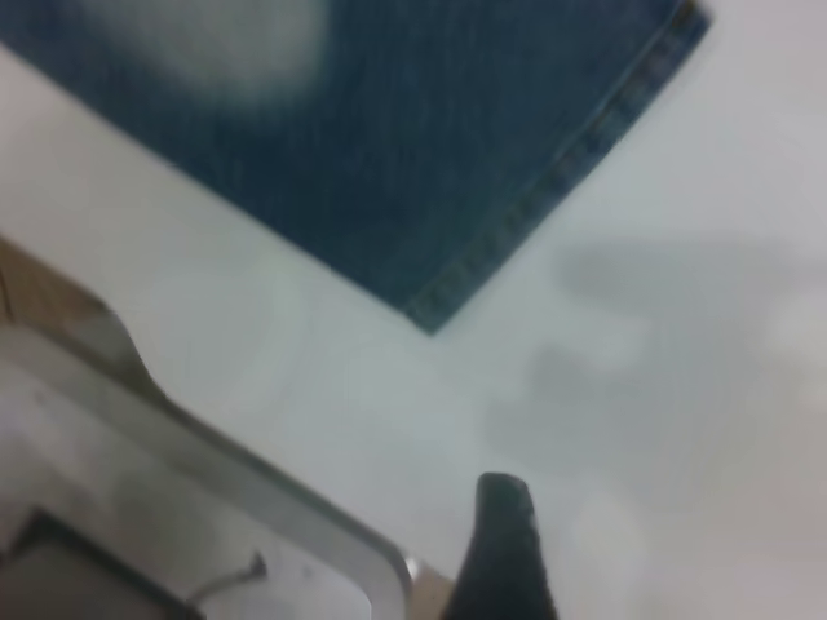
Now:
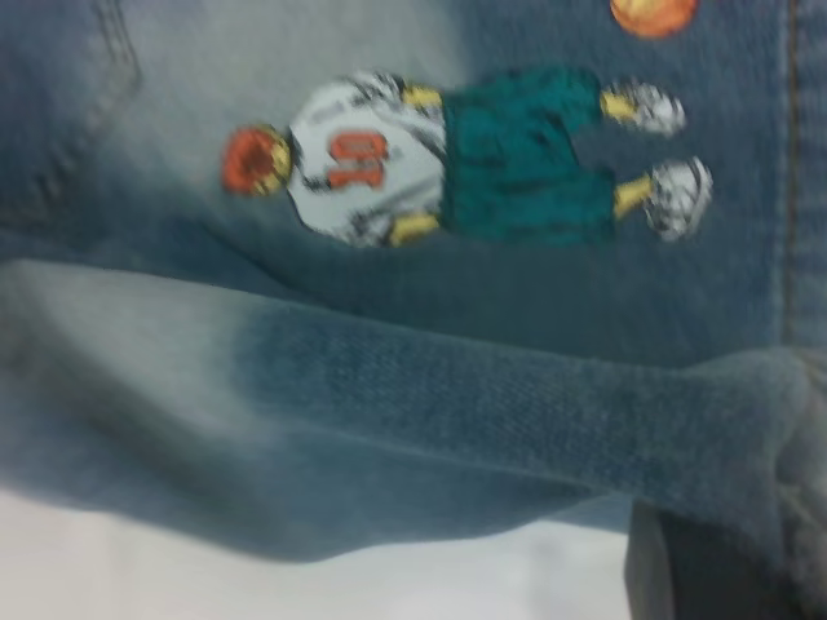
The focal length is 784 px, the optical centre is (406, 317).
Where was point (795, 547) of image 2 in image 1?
on the gripper
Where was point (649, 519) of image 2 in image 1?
on the gripper
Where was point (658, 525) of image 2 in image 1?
on the gripper
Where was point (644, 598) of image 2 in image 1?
on the gripper
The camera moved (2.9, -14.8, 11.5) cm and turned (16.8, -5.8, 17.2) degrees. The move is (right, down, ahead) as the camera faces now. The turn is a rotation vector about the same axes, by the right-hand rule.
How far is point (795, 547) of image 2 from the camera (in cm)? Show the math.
In image 1: it moves with the camera, so can't triangulate
Estimated depth ≈ 11.1 cm
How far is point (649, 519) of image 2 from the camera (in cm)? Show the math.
In image 1: it moves with the camera, so can't triangulate
Estimated depth ≈ 11.3 cm
